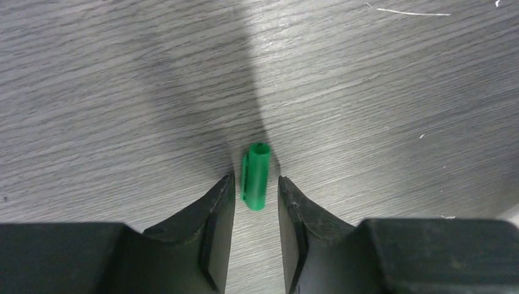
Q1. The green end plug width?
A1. ~0.014 m

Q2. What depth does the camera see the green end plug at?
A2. ~0.135 m

